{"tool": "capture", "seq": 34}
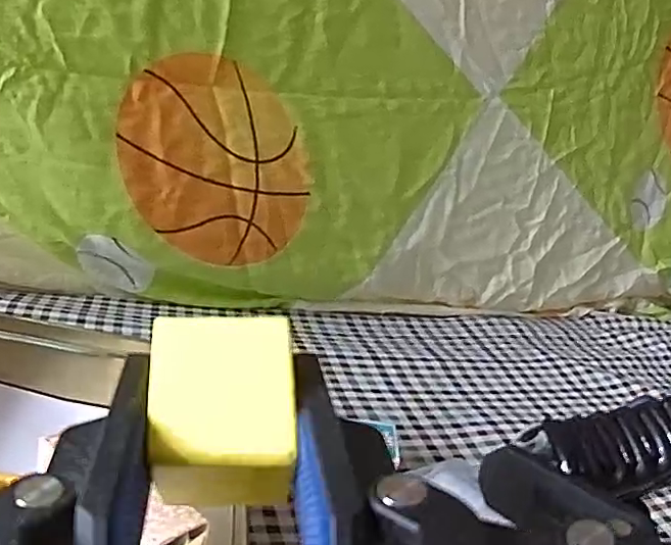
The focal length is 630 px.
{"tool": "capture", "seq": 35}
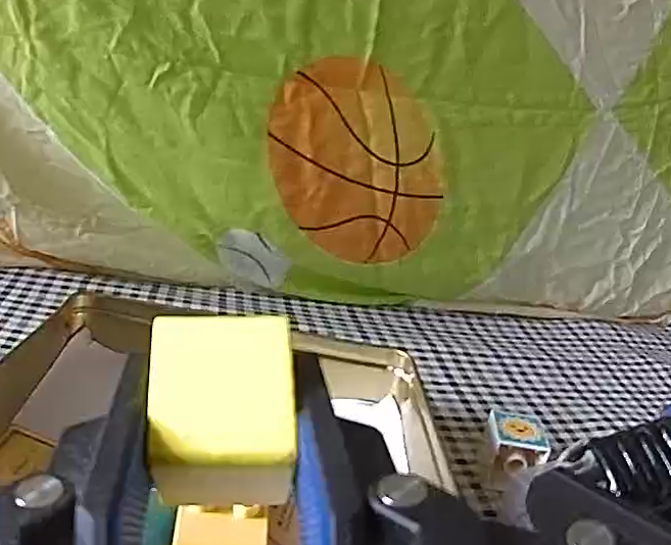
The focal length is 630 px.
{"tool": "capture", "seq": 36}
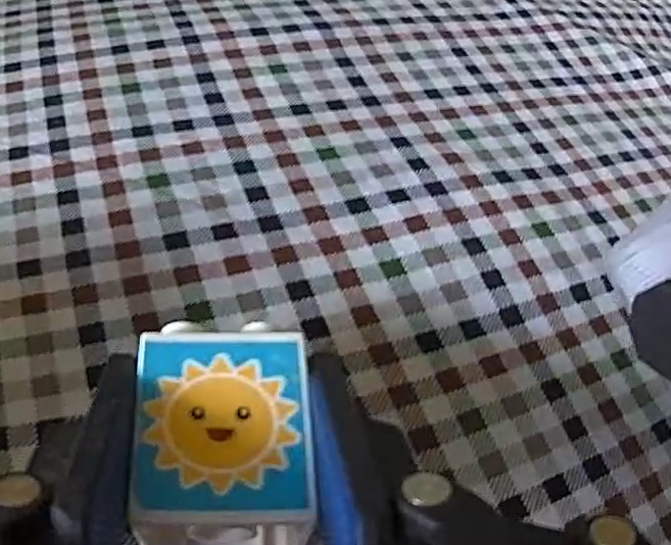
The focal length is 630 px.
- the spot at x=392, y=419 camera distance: 147 mm.
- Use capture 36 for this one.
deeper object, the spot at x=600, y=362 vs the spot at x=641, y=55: The spot at x=641, y=55.
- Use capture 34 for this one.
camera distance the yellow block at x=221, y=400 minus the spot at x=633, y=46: -477 mm.
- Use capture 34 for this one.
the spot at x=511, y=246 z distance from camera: 585 mm.
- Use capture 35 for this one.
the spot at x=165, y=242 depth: 486 mm.
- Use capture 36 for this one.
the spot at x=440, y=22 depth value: 264 mm.
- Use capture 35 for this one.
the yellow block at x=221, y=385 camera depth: 103 mm.
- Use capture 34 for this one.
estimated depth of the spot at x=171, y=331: 108 mm.
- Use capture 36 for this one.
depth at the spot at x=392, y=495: 84 mm.
